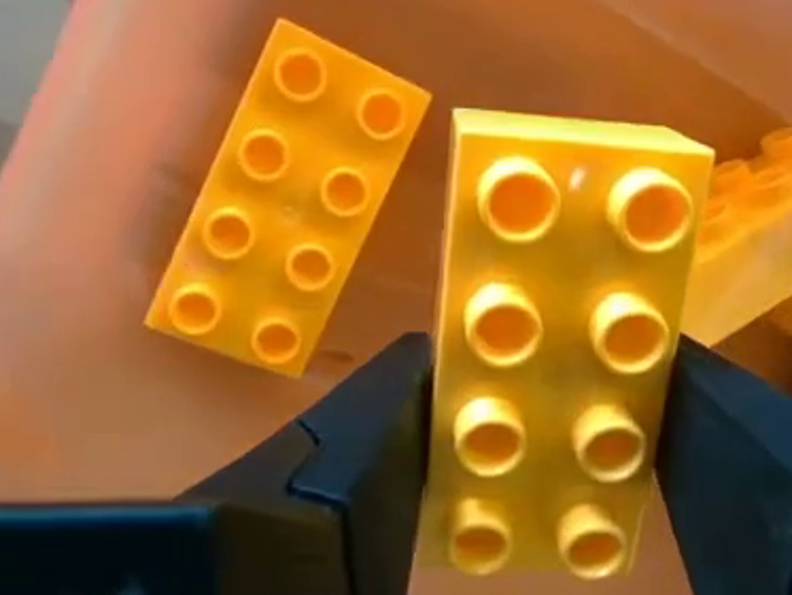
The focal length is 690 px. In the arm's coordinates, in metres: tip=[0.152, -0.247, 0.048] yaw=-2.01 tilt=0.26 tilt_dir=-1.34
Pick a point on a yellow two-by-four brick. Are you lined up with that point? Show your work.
Yellow two-by-four brick: at (565, 311)
Where the gripper would land: (540, 355)
Error right in the picture ≈ -0.003 m
Error up in the picture ≈ 0.014 m
Picture right, in the arm's axes = (cos(yaw), sin(yaw)) = (cos(-2.01), sin(-2.01)) = (-0.425, -0.905)
Picture up, in the arm's axes = (-sin(yaw), cos(yaw)) = (0.905, -0.425)
Move = error right × picture right + error up × picture up = -0.003 × (-0.425, -0.905) + 0.014 × (0.905, -0.425) = (0.014, -0.003) m
Goal = tip + move = (0.152, -0.247) + (0.014, -0.003) = (0.166, -0.250) m
Distance to move = √(0.014² + (-0.003)²) = 0.014 m
Lined up (within 0.02 m)? 0.014 < 0.02, so yes
